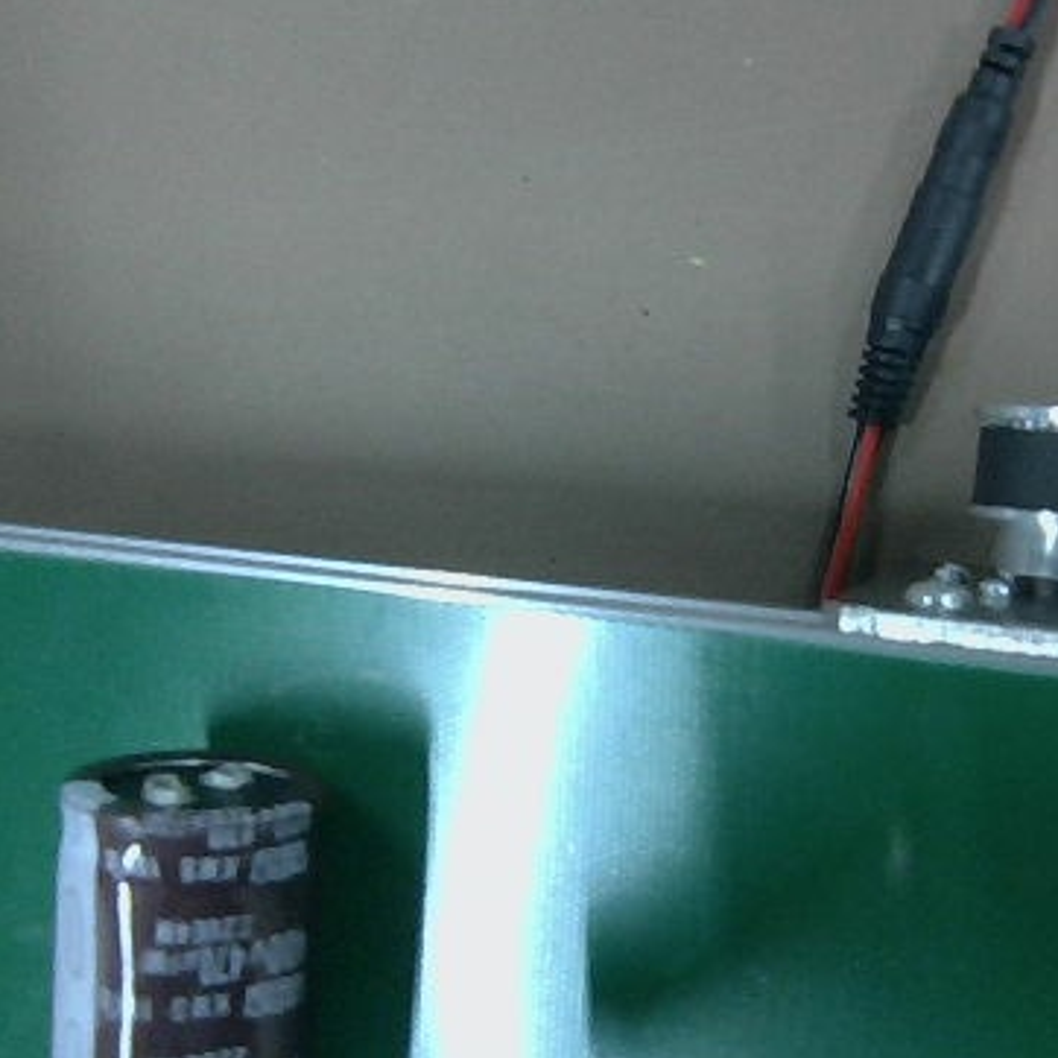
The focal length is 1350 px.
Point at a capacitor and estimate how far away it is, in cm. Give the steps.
Pixel: (185, 849)
Endpoints: (53, 990), (304, 999)
Size in pixels = √((304 − 53)² + (999 − 990)²) = 251 px
Actual size ≈ 3.0 cm
Depth = focal length × actual size ÷ size in pixels = 1350 × 3.0 ÷ 251 = 16.1 cm
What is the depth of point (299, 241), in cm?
24.4
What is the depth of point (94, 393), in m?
0.26
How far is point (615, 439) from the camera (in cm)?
23.0
